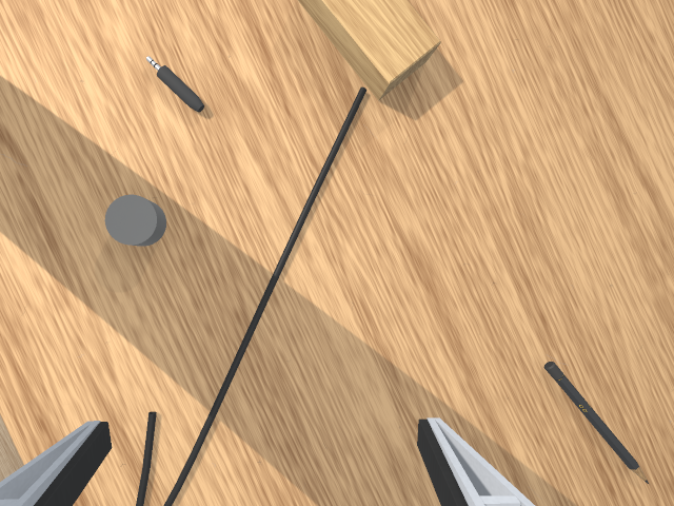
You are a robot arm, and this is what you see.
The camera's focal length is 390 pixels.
1. Could you estimate how far the pencil seen at column 594, row 419 is from the camera? Report lengths in meters. Leave out the unit.
0.313
2. How far is the spot at pixel column 335, row 232 from me, looking through this camera? Report lengths in meters. Leave out the unit.
0.291
3. How far back from the lens is the cylinder seen at column 135, row 220? Report lengths in meters. Leave out the unit.
0.245
4. Calculate the distance from the pencil seen at column 594, row 419 to the block seen at column 376, row 38. Report lengths in meters. Leave out the unit.
0.324
5. Please tell me the depth of the spot at pixel column 262, row 102 as seen from the camera. Report lengths in meters. Leave out the unit.
0.283
6. Please give distance of the plug seen at column 177, row 86 from the cylinder seen at column 135, row 220. Report lengths in meters. Leave out the unit.
0.100
7. Please tell me the depth of the spot at pixel column 182, row 125 as seen from the camera. Report lengths in meters. Leave out the unit.
0.273
